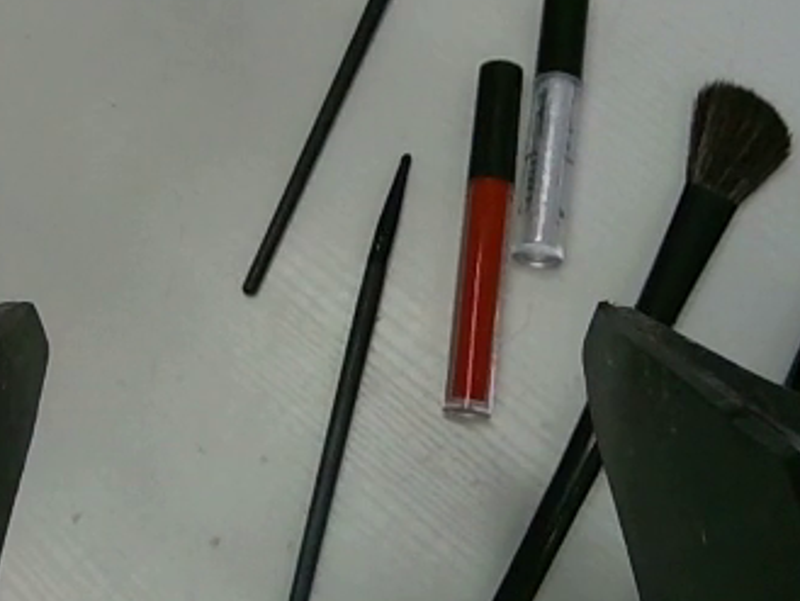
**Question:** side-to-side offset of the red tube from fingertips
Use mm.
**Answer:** right 47

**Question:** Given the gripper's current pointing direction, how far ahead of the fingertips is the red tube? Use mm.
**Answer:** 79

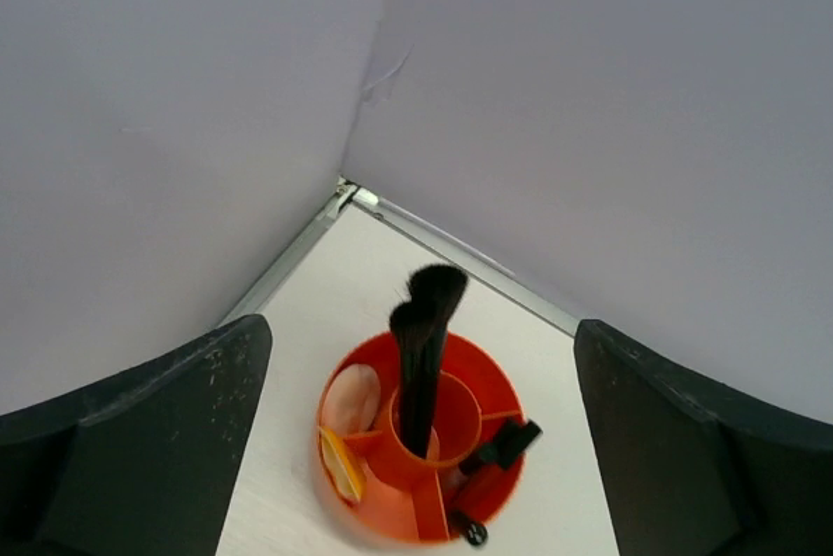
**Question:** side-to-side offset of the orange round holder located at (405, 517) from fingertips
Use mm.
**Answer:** left 20

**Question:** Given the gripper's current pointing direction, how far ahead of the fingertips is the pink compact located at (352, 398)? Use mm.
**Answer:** 86

